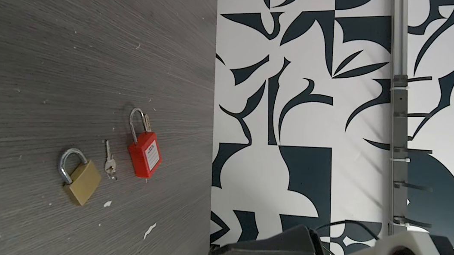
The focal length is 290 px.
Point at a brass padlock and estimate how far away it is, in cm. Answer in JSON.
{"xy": [84, 180], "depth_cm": 28.5}
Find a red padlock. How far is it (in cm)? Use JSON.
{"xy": [144, 150], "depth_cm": 37.4}
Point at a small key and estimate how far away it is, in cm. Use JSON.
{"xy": [109, 166], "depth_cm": 33.4}
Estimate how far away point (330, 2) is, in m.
0.737
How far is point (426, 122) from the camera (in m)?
0.686
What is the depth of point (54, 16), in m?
0.259
